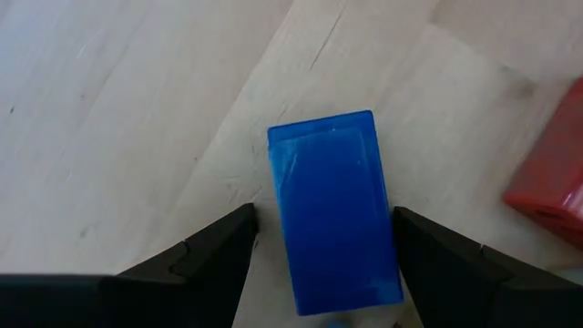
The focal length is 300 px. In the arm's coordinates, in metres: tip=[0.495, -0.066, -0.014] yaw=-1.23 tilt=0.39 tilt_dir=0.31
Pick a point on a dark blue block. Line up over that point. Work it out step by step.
Dark blue block: at (324, 158)
Spot straight below the gripper: (321, 218)
Gap right in the image ≈ -0.001 m
Gap up in the image ≈ 0.021 m
Image right, in the arm's axes = (cos(yaw), sin(yaw)) = (cos(-1.23), sin(-1.23)) = (0.334, -0.942)
Image up, in the arm's axes = (-sin(yaw), cos(yaw)) = (0.942, 0.334)
Move = gap right × image right + gap up × image up = -0.001 × (0.334, -0.942) + 0.021 × (0.942, 0.334) = (0.019, 0.008) m
Goal = tip + move = (0.495, -0.066) + (0.019, 0.008) = (0.514, -0.058) m
Length of the move = √(0.019² + 0.008²) = 0.021 m
Already lined up (within 0.02 m)? 0.021 ≥ 0.02, so no
